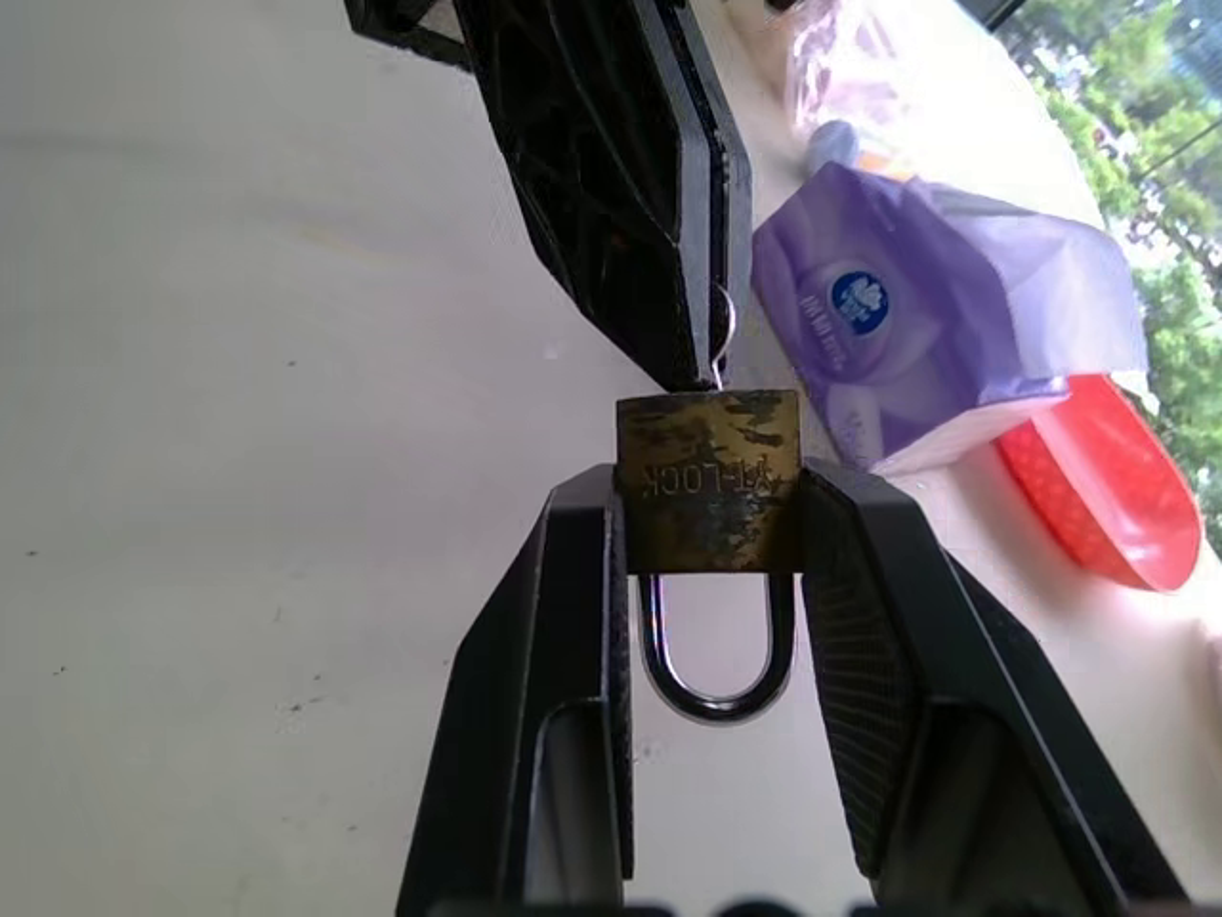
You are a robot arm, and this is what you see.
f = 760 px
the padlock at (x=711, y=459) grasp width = 2.2 centimeters
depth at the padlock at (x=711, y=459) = 9.4 centimeters
